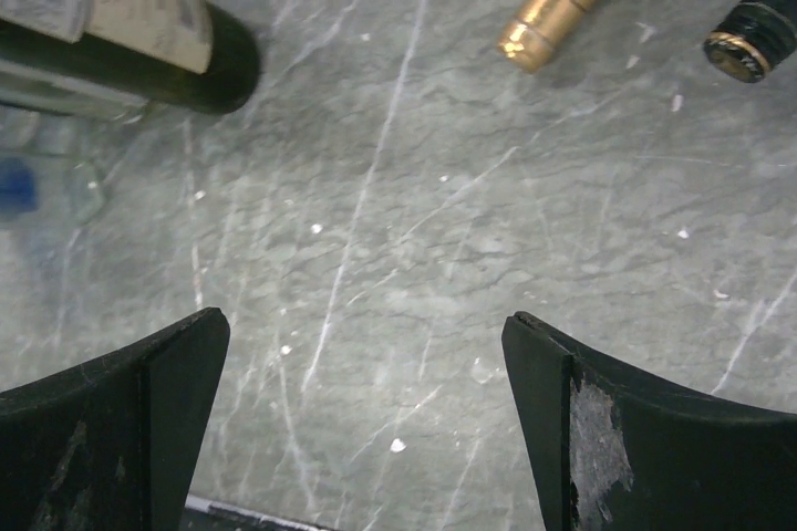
Which side of the frame should the arm head for if it wants to touch the gold foil cap at (541,32): right or left?
=> Right
Which direction, left or right, would a camera pan that heads toward the gold foil cap at (541,32)?
=> Right
Suppose the dark wine bottle at (167,50) were carried across to the other side of the gripper. Would the gripper then be to the left of it, as the camera sees it?
=> Yes
